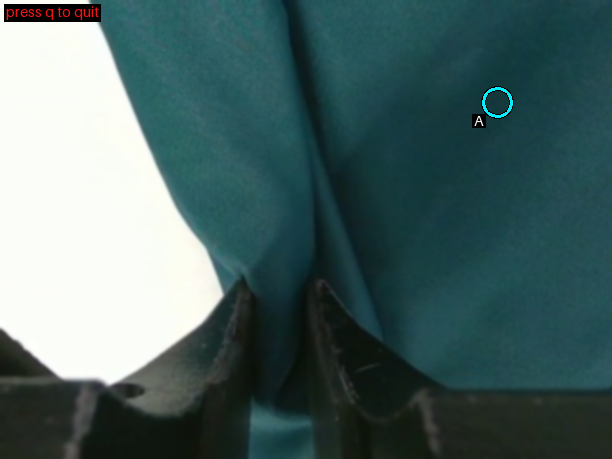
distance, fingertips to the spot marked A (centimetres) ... 7.3
